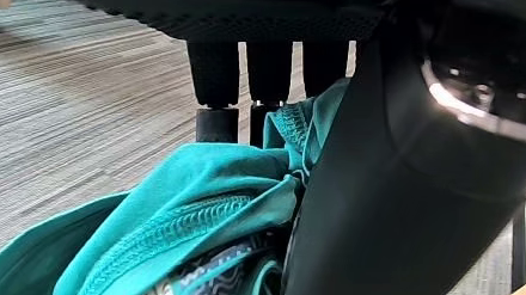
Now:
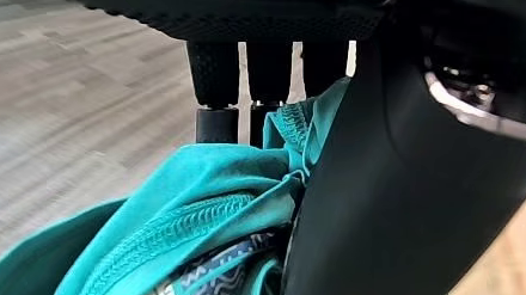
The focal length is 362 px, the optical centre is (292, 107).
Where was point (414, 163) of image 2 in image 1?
on the gripper
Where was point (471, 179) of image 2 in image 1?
on the gripper
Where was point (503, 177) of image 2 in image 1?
on the gripper
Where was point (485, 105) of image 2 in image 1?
on the gripper
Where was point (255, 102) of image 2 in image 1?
on the gripper
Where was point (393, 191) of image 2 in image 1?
on the gripper
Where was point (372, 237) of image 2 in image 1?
on the gripper
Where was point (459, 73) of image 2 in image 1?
on the gripper
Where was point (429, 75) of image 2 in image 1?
on the gripper
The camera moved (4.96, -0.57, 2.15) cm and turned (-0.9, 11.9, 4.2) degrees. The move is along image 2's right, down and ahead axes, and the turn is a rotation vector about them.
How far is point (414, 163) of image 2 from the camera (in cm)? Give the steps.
Match in image 1: it moves with the camera, so can't triangulate
Depth by eye: about 6.5 cm
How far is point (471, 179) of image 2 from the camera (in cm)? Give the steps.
Match in image 1: it moves with the camera, so can't triangulate
Depth by eye: about 6.2 cm
